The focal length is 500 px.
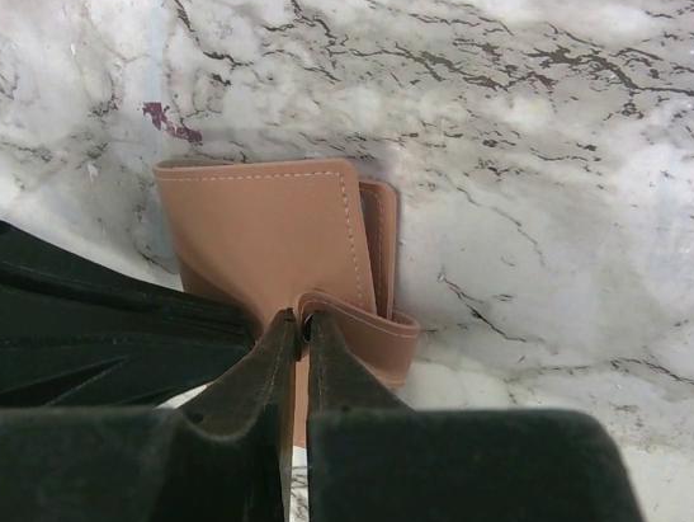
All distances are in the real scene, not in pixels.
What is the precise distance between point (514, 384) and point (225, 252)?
0.315ft

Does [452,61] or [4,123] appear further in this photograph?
[4,123]

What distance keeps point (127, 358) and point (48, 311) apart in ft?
0.09

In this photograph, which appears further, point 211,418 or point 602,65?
point 602,65

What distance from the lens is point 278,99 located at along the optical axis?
0.14 meters

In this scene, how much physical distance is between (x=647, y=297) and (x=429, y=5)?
87mm

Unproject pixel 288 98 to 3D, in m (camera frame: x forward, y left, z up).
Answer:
(0.140, 0.017, 0.046)

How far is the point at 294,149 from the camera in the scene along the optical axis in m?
0.15

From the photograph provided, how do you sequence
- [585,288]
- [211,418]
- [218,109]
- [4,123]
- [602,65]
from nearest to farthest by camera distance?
[211,418] < [602,65] < [585,288] < [218,109] < [4,123]

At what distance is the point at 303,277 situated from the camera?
0.15m

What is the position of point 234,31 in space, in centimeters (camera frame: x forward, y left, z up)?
(13.8, 3.2, 6.5)

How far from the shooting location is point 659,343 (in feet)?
0.41

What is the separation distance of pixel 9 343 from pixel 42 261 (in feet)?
0.08

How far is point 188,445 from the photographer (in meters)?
0.04

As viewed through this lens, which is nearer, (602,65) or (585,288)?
(602,65)

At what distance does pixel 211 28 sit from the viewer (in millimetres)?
140

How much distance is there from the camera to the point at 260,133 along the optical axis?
0.488ft

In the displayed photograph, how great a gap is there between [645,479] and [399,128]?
0.397 feet

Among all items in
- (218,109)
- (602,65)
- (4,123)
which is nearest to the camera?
(602,65)

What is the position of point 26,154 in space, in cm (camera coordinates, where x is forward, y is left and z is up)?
(20.4, 13.6, 4.5)

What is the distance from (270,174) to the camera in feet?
0.45

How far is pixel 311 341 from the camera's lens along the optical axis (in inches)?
4.65

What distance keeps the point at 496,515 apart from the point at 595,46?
105 millimetres
